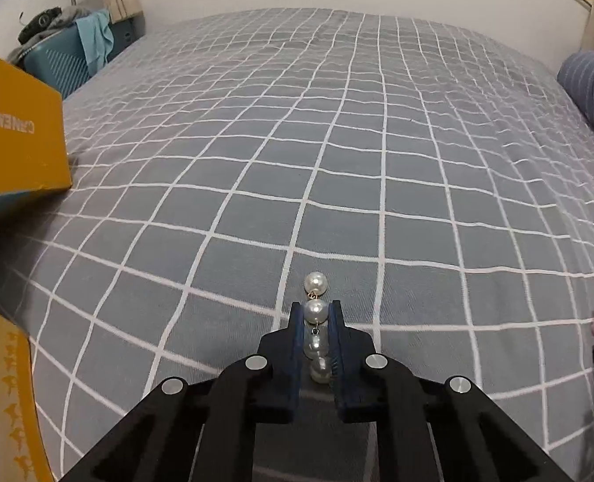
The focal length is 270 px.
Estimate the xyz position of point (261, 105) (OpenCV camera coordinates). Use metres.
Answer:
(-0.042, -0.151, 0.276)

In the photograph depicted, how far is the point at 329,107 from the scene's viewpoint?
0.875ft

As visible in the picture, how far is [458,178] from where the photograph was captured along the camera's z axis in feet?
0.61

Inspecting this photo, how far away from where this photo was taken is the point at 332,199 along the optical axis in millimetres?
171

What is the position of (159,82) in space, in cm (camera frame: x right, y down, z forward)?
(-26.1, -29.5, 39.6)

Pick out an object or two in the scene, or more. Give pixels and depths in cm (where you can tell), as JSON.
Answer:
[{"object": "yellow box", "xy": [7, 134]}, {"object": "pearl earring", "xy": [315, 283], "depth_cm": 12.7}, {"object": "grey checked bedspread", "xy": [360, 156], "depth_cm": 20.4}]

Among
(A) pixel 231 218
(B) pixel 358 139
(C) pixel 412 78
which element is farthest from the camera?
(C) pixel 412 78

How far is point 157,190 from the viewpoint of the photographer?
7.28 inches

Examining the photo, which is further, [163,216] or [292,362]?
[163,216]

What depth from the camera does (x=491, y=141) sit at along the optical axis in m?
0.23

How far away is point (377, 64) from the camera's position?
378 millimetres

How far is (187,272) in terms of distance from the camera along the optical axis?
0.14 m

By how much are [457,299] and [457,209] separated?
73mm

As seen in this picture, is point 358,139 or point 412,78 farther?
point 412,78

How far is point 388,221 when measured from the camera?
158 mm

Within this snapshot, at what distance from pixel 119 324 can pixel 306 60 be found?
18.37 inches

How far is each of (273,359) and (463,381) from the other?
60 mm

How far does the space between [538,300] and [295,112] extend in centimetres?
26.9
